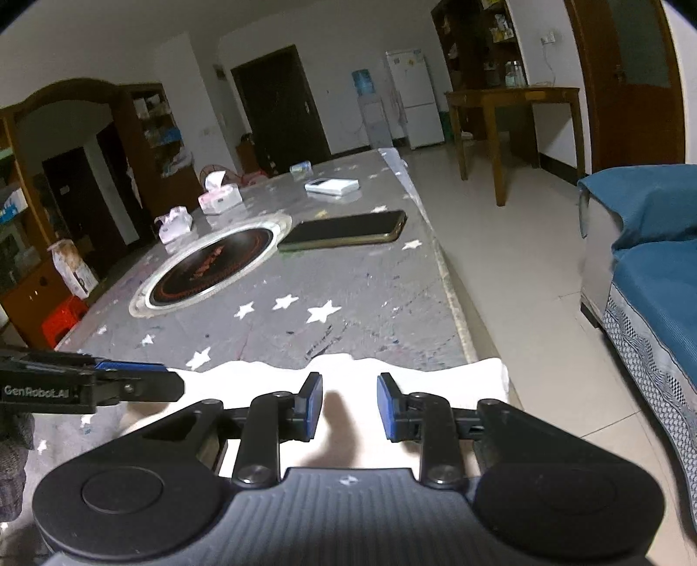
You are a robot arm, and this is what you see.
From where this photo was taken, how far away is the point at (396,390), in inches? Around 4.2 in.
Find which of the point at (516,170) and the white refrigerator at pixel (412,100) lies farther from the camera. I'd go with the white refrigerator at pixel (412,100).
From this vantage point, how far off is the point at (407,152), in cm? I'd say 401.1 cm.
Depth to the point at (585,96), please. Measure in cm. I'd say 133.8 cm.
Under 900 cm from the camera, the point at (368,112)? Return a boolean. True
